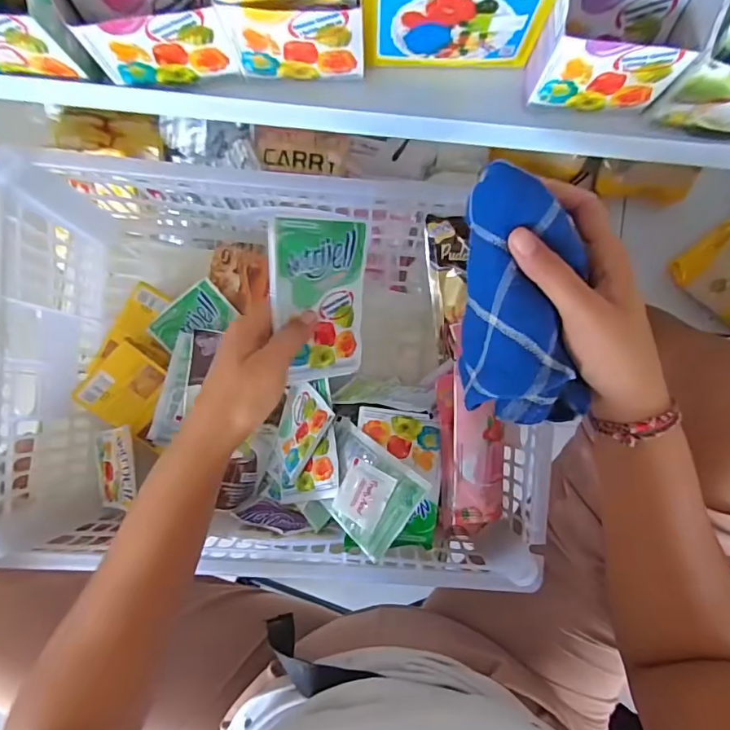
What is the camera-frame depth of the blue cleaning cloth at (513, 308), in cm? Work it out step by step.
Edges: (522, 169), (522, 425)
Real size across the view ~ 14.9 cm
Size in the image = 425 - 169 = 256 px
Focal length ~ 470 px
Distance = focal length * real size / size in the image = 470 * 14.9 / 256 = 27.4 cm
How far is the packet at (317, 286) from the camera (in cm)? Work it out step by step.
Edges: (311, 217), (311, 380)
Real size across the view ~ 11.9 cm
Size in the image = 380 - 217 = 163 px
Distance = focal length * real size / size in the image = 470 * 11.9 / 163 = 34.3 cm
